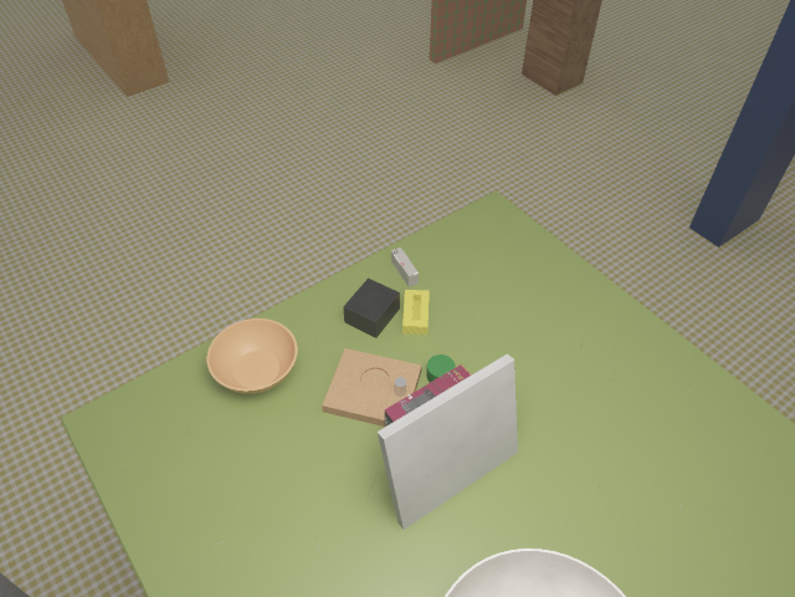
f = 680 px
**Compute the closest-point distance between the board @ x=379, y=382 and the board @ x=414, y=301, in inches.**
2.1

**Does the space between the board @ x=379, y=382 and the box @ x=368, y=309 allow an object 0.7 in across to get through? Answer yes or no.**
yes

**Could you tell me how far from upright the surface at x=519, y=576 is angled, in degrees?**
21

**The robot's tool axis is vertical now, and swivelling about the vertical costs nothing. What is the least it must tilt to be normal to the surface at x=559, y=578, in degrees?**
74

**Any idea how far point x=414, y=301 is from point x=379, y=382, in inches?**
5.8

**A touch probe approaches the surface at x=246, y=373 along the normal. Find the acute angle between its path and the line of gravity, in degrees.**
0

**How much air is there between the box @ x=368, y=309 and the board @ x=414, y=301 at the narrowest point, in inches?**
0.2

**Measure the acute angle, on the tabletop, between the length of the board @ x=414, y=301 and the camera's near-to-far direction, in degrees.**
3

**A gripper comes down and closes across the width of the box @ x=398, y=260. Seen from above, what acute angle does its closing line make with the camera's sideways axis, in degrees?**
27

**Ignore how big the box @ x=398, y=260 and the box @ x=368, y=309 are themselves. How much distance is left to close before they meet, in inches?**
1.6

